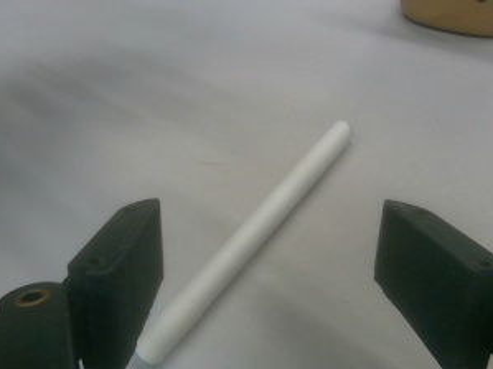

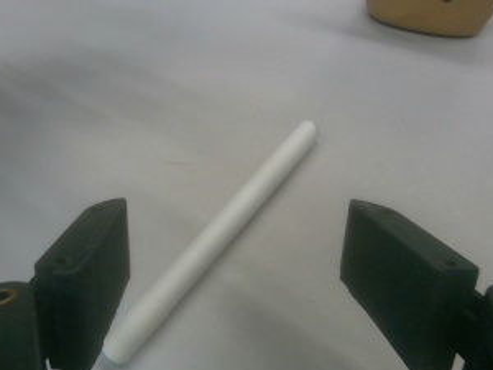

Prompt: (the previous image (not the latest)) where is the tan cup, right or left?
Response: right

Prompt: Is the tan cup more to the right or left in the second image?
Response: right

